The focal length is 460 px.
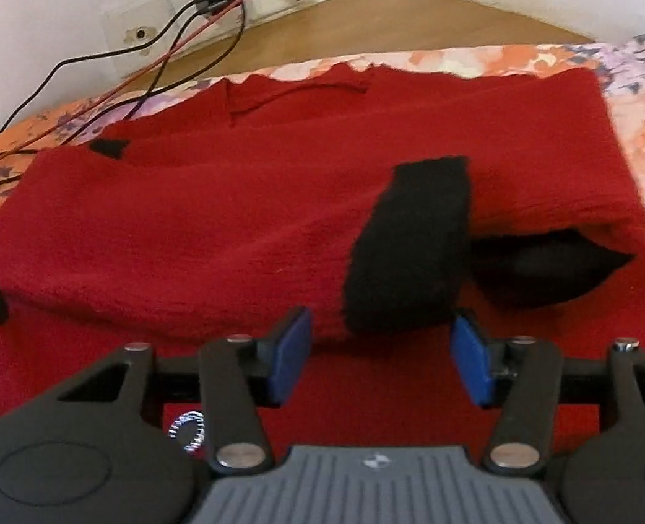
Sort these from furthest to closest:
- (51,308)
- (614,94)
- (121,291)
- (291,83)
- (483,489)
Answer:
(291,83) > (614,94) > (51,308) > (121,291) > (483,489)

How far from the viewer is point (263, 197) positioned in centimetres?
24.5

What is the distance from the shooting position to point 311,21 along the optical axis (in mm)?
541

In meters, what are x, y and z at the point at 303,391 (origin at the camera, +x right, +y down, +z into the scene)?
(-0.009, 0.055, 0.193)

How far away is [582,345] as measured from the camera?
0.562 ft

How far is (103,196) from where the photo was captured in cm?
28.1

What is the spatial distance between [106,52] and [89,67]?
29mm

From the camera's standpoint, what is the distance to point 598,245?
0.193 m

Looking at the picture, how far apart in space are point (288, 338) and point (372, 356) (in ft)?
0.298

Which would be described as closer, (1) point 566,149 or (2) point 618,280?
(2) point 618,280

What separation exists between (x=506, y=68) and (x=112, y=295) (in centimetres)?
35.2

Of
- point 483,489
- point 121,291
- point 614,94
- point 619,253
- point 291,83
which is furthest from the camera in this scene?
point 291,83

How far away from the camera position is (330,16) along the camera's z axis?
54.5 cm

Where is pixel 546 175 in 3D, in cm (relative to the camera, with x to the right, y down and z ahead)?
(11.8, -4.4, 22.2)

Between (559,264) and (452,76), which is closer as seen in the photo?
(559,264)

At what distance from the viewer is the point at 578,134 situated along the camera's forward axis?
0.786 feet

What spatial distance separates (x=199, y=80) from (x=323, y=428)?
1.260 feet

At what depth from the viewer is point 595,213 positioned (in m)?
0.199

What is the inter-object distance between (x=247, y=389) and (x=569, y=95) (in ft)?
0.937

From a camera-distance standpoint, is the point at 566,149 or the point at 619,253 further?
the point at 566,149

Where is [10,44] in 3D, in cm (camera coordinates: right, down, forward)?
(-38.5, -24.0, 41.9)

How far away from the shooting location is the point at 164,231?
0.245m

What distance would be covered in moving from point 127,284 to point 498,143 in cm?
22.1
